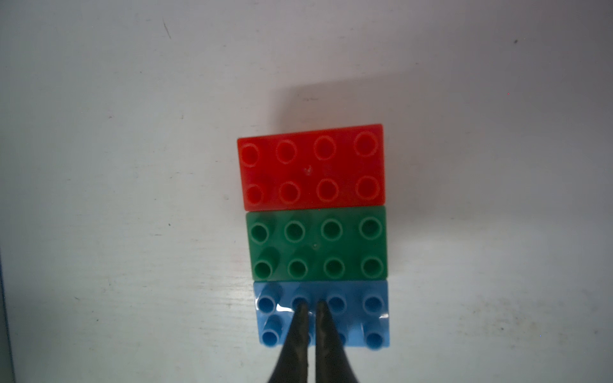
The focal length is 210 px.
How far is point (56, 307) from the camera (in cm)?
16.3
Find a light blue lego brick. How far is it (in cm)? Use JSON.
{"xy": [356, 299], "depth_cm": 9.6}
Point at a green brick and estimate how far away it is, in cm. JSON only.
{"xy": [314, 244], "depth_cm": 9.4}
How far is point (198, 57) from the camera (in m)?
0.128
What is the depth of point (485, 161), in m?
0.119
